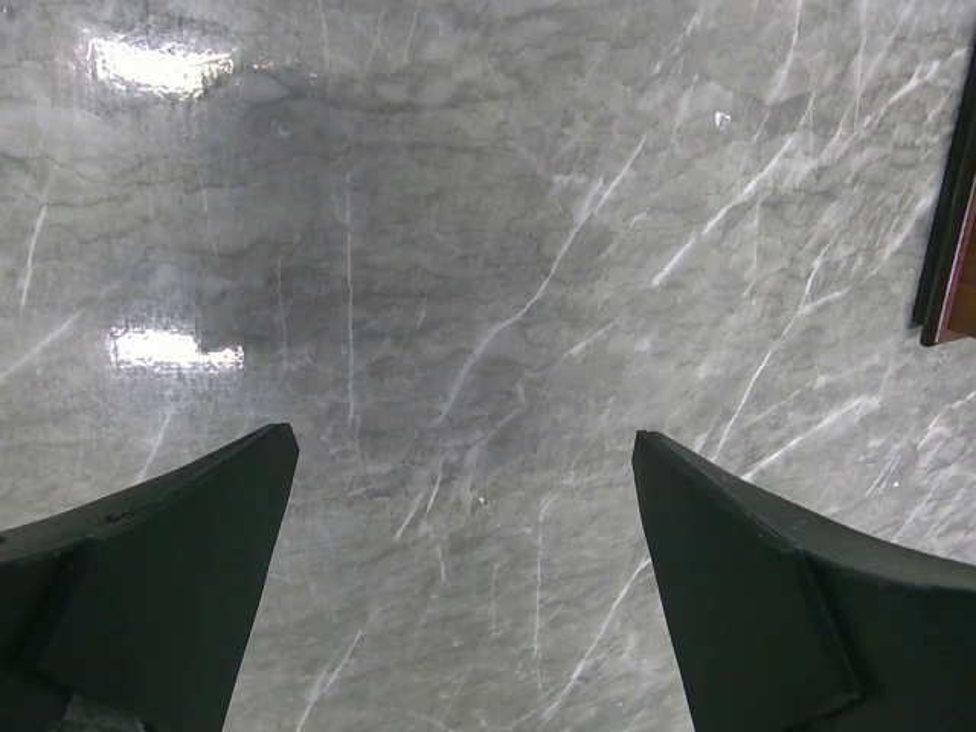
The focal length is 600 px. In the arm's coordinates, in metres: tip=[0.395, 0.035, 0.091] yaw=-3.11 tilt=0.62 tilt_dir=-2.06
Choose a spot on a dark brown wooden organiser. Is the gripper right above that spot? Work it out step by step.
Dark brown wooden organiser: at (943, 311)
Where the gripper would land: (400, 348)
Offset right in the image ≈ 0.259 m
Offset up in the image ≈ -0.001 m
Image right, in the arm's axes = (cos(yaw), sin(yaw)) = (cos(-3.11), sin(-3.11)) = (-1.000, -0.032)
Image up, in the arm's axes = (-sin(yaw), cos(yaw)) = (0.032, -1.000)
Move = offset right * image right + offset up * image up = 0.259 * (-1.000, -0.032) + (-0.001) * (0.032, -1.000) = (-0.259, -0.007) m
New position = tip + move = (0.395, 0.035) + (-0.259, -0.007) = (0.136, 0.028) m
Distance to move = sqrt((-0.259)^2 + (-0.007)^2) = 0.259 m
Lined up (within 0.02 m)? 0.259 >= 0.02, so no
